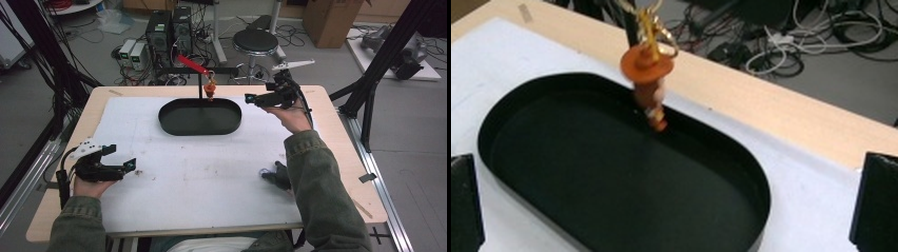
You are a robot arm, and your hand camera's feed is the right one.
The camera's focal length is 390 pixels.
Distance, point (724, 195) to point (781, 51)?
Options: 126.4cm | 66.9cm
126.4cm
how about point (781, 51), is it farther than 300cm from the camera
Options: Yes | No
No
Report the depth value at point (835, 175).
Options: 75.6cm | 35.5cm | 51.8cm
35.5cm
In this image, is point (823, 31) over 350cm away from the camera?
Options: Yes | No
No
